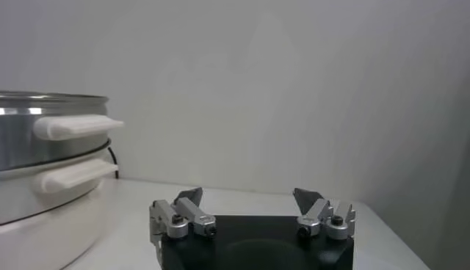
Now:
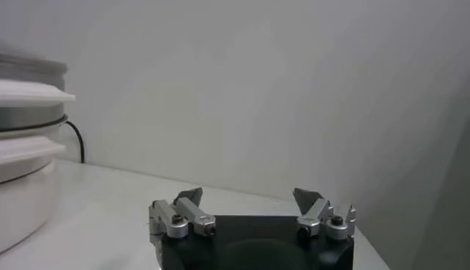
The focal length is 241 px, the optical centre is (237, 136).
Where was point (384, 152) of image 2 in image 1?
[400, 147]
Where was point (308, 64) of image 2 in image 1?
[319, 70]
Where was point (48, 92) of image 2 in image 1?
[104, 121]
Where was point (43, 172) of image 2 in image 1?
[97, 190]
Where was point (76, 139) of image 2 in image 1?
[110, 157]
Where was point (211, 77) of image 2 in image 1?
[229, 90]
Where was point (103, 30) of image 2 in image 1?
[127, 56]
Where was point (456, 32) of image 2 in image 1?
[460, 27]
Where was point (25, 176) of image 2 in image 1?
[85, 194]
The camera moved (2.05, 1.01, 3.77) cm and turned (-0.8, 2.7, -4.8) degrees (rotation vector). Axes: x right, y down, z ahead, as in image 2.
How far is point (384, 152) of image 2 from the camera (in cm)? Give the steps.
Same point in image 1: (400, 147)
Lens distortion: small
With the camera's turn undone = (400, 147) rotated by (0.8, -2.7, 4.8) degrees = (383, 156)
Shift in y = 156 - 152 = 4 px, too small to triangulate
Depth ≈ 48.8 cm
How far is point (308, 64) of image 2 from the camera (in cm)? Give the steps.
Same point in image 1: (319, 70)
Lens distortion: small
With the camera's turn undone = (319, 70) rotated by (0.8, -2.7, 4.8) degrees = (312, 74)
Shift in y = 74 - 64 = 10 px
Pixels from centre = 74 - 136 = -62 px
Depth = (focal length * move down - pixels from centre * move ahead) / shift = (241 * 1.01 - (-62) * 3.77) / 10 = (243.41 - (-233.74)) / 10 = 477.15 / 10 = 47.7 cm
